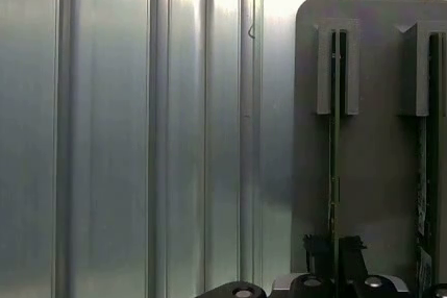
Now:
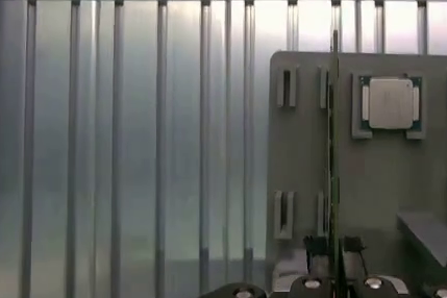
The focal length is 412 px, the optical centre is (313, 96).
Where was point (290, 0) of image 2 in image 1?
out of view
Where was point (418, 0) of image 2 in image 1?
out of view
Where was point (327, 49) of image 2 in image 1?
out of view
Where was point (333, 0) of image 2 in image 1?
out of view
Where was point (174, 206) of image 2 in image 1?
out of view
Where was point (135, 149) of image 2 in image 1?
[13, 201]
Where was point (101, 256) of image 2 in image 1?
out of view
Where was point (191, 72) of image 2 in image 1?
[130, 40]
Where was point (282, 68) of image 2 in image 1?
[329, 26]
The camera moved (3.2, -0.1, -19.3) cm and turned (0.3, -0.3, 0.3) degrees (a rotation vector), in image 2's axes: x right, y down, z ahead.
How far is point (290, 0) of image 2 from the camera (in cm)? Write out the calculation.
In image 1: out of view, so can't triangulate
Depth ≈ 37.8 cm
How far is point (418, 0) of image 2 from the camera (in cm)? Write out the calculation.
In image 1: out of view, so can't triangulate
Depth ≈ 37.8 cm
